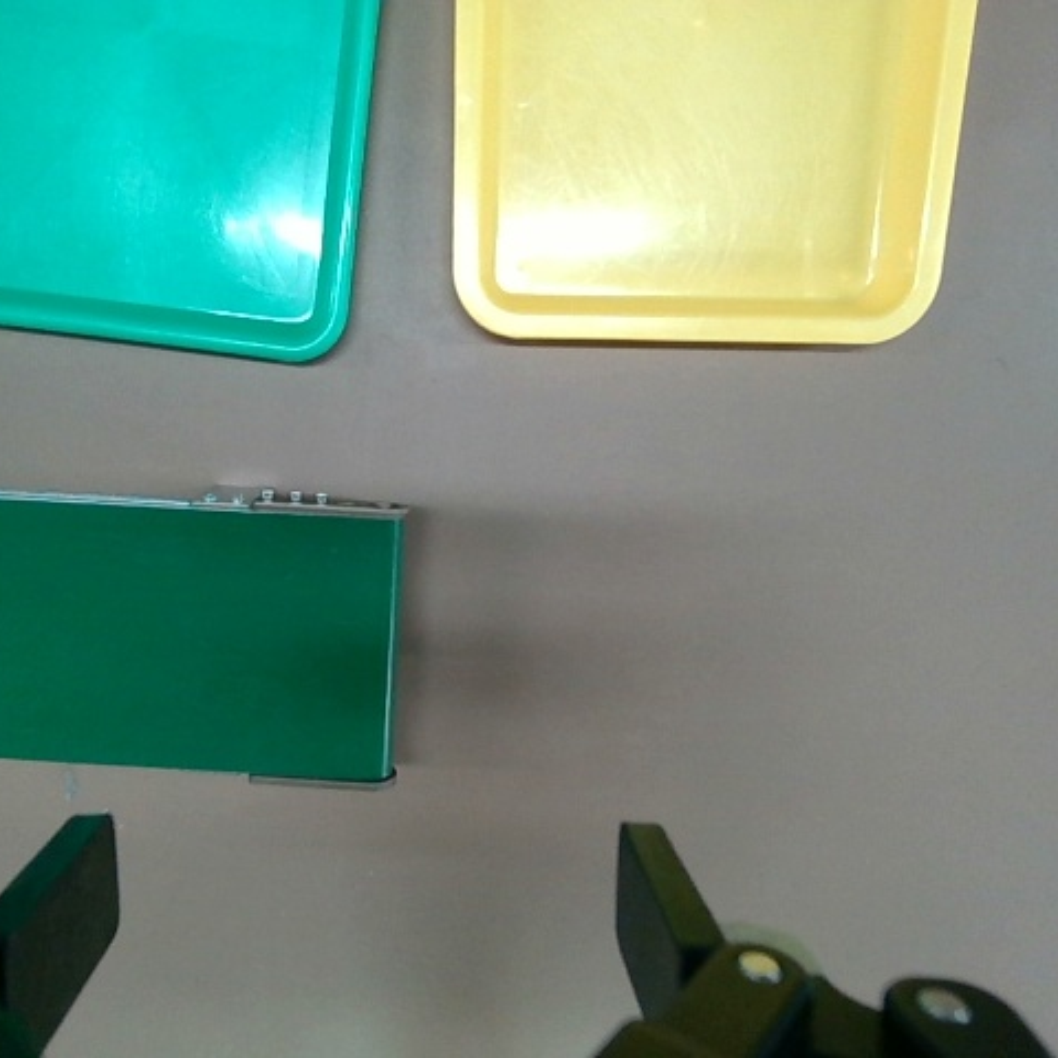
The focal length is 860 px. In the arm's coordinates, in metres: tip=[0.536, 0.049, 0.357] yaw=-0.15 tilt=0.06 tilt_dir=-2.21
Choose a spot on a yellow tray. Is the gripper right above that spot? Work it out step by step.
Yellow tray: pixel (686, 170)
Going straight down, the gripper lands at: (422, 533)
Gap right in the picture ~ 0.151 m
Gap up in the picture ~ 0.205 m
Picture right, in the arm's axes = (cos(yaw), sin(yaw)) = (cos(-0.15), sin(-0.15)) = (0.989, -0.149)
Picture up, in the arm's axes = (-sin(yaw), cos(yaw)) = (0.149, 0.989)
Move = gap right * picture right + gap up * picture up = 0.151 * (0.989, -0.149) + 0.205 * (0.149, 0.989) = (0.180, 0.180) m
Target = tip + move = (0.536, 0.049) + (0.180, 0.180) = (0.716, 0.229) m
Length of the move = sqrt(0.180**2 + 0.180**2) = 0.255 m
Lined up (within 0.02 m)? 0.255 >= 0.02, so no
